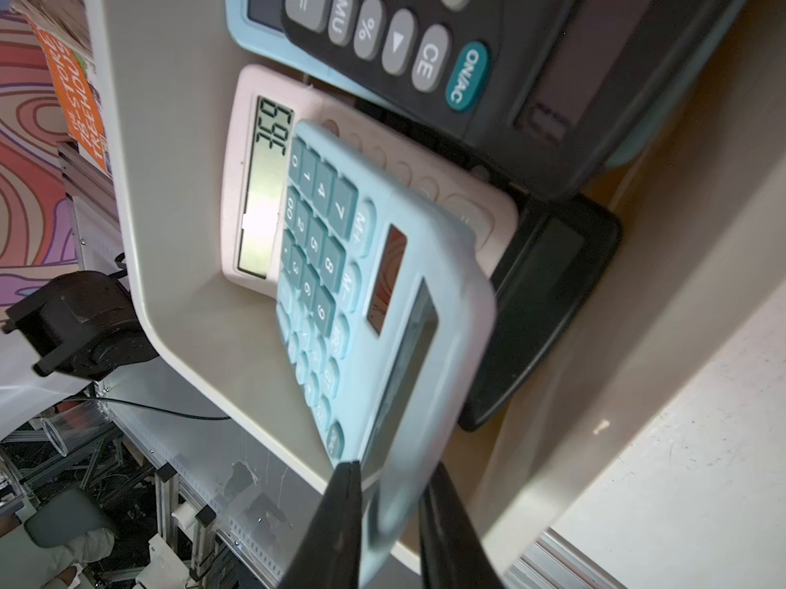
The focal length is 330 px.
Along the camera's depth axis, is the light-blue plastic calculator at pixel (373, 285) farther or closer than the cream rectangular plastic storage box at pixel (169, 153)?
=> Closer.
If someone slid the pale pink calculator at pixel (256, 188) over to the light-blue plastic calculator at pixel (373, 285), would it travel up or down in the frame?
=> Down.
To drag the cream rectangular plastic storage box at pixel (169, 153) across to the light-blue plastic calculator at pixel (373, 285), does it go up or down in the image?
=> Down.
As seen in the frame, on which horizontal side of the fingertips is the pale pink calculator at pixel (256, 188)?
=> Left.
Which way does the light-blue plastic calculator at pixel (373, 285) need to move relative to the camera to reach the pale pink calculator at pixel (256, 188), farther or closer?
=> Farther.
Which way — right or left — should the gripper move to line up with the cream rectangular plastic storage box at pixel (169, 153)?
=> Left.
